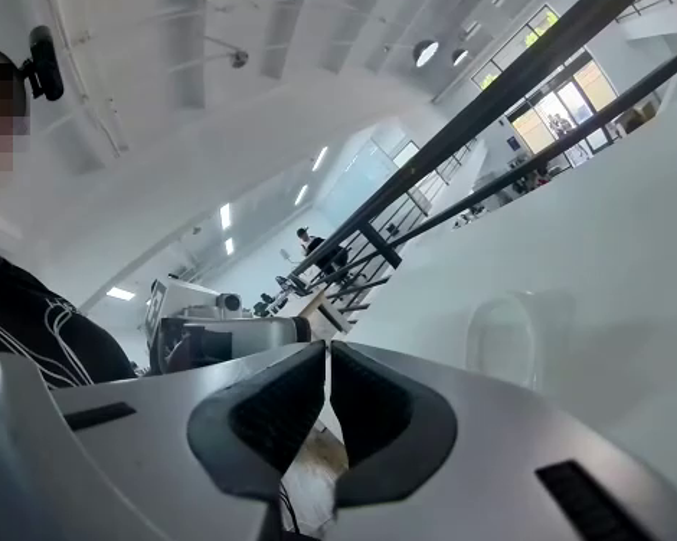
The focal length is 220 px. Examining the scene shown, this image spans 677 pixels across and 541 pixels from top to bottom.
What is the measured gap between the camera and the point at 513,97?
1.283 ft

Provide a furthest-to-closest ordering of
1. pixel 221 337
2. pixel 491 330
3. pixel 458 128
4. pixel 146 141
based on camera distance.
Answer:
pixel 146 141, pixel 458 128, pixel 491 330, pixel 221 337

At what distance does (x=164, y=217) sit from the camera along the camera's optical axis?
7.469ft

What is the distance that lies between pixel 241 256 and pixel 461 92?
32.029 ft

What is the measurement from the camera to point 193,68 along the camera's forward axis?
1818 mm

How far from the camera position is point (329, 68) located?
3.801m

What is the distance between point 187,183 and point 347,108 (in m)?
3.824

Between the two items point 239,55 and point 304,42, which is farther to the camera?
point 304,42

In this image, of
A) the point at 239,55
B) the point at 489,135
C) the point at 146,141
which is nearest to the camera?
the point at 239,55

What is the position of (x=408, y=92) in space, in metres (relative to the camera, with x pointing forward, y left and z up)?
(5.456, -2.339, 5.648)

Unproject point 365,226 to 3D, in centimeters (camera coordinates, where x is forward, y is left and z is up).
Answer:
(125.1, -15.8, 25.6)

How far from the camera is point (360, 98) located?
4383mm

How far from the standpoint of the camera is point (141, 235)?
6.876 feet

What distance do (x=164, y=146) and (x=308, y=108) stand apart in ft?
9.173

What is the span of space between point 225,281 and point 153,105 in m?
6.054

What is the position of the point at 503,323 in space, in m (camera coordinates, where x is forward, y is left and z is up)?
(0.304, -0.263, -0.091)

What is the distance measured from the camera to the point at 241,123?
9.562ft

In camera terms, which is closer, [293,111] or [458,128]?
[458,128]

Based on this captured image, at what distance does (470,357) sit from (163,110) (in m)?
4.019

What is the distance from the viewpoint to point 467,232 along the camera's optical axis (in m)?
0.614

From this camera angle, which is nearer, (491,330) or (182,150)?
(491,330)

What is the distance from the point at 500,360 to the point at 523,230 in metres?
0.315

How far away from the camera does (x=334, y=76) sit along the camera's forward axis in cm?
401.7
